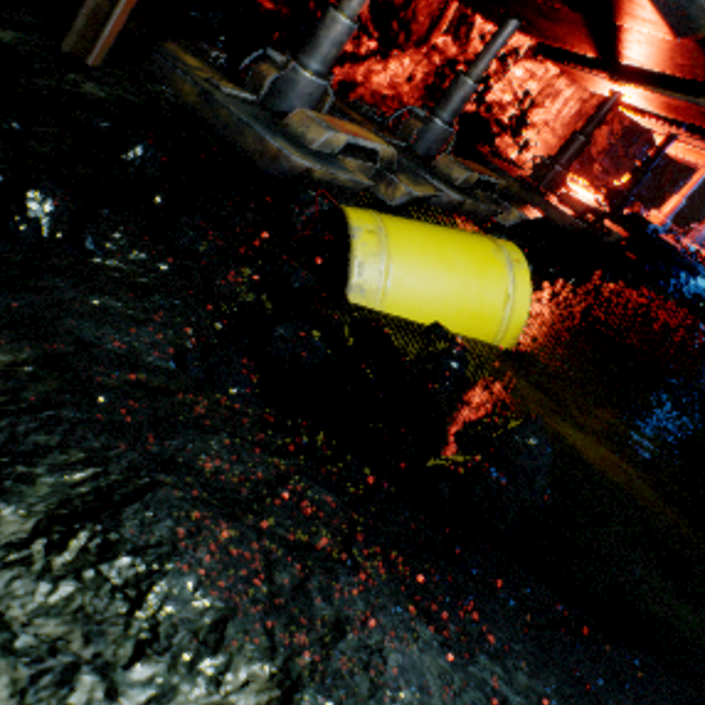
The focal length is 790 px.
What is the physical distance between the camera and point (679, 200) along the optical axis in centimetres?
1336

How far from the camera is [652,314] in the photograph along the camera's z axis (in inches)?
311

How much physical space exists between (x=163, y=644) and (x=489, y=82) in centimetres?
1070

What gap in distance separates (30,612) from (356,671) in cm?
60

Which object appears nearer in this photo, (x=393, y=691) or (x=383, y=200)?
(x=393, y=691)

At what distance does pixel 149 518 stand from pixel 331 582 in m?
0.42

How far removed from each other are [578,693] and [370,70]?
27.1 feet

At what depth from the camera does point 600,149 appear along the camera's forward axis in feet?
50.6

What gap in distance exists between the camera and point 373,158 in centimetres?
568

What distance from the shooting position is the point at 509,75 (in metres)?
11.2

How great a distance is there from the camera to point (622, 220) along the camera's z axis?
10.8 meters

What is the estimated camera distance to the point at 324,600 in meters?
1.84

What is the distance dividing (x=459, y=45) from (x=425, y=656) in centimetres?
962

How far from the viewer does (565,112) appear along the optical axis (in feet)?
42.3

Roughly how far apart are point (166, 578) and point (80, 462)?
1.35 ft

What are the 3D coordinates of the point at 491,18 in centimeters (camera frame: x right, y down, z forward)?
(134, -321, 714)

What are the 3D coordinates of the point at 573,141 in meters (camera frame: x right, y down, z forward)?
(2.72, -2.60, 9.13)

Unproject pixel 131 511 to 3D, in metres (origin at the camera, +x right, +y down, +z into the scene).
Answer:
(-0.43, 0.32, 1.84)

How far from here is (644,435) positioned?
457cm
